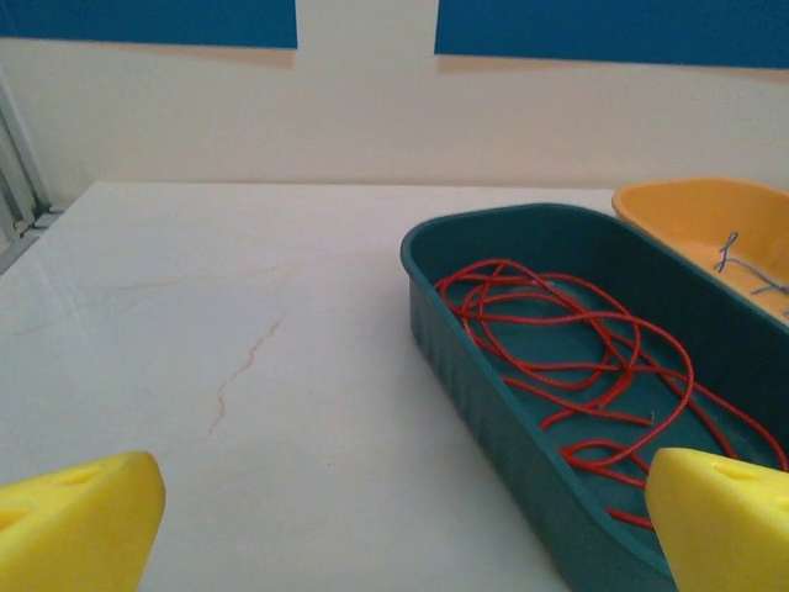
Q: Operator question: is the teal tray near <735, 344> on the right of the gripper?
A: Yes.
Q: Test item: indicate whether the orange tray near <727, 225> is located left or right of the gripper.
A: right
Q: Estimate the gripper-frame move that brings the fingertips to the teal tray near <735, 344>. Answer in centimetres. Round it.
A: right 18 / down 7 / forward 16
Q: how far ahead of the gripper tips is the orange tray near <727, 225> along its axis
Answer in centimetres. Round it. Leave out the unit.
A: 33
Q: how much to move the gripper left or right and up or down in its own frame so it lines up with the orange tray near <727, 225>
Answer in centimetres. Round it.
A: right 28 / down 5
